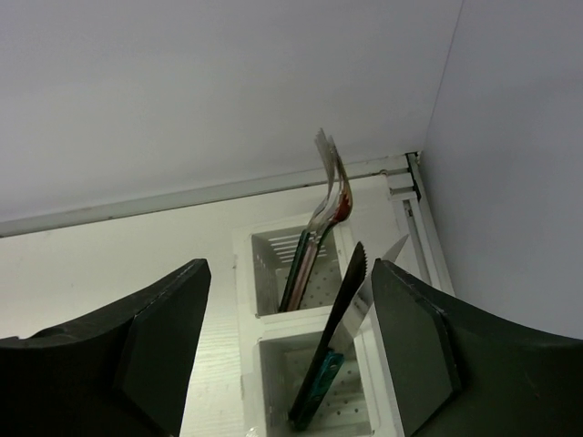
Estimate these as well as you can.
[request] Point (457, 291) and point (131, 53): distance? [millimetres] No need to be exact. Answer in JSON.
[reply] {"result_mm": 433}
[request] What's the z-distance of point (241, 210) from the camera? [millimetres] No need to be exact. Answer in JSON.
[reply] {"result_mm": 491}
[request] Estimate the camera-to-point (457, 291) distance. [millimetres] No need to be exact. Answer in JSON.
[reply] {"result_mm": 428}
